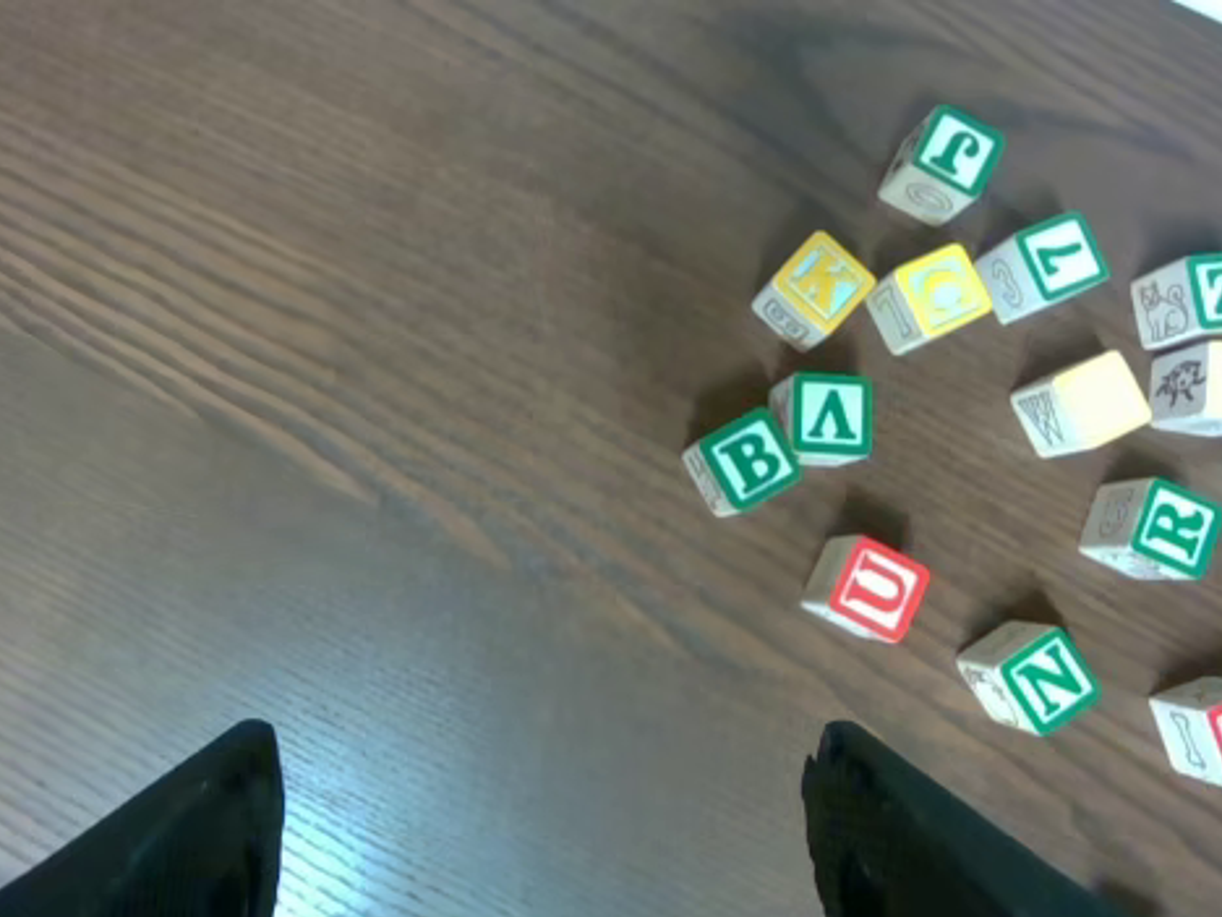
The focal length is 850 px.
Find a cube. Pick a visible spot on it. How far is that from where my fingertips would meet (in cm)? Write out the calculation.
Where the fingertips would meet: pixel (530, 772), depth ≈ 9.5 cm
Cube: pixel (946, 158), depth ≈ 32.8 cm
Ahead = object depth − fingertip depth = 32.8 − 9.5 = 23.3 cm
Right of the fingertips ≈ 15.9 cm
Down from the fingertips ≈ -15.6 cm
Distance = √(ahead² + right² + down²) = √(23.3² + 15.9² + (-15.6)²) = 32.2 cm
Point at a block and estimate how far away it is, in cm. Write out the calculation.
Location: (1082, 406)
Edges: (1065, 368), (1098, 445)
Apparent size = √((1098 − 1065)² + (445 − 368)²) = 84 px
True size ≈ 3.1 cm
Distance from the camera = focal length × true size ÷ apparent size = 850 × 3.1 ÷ 84 = 31.4 cm
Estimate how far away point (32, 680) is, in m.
0.324
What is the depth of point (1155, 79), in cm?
36.7
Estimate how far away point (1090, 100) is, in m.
0.365
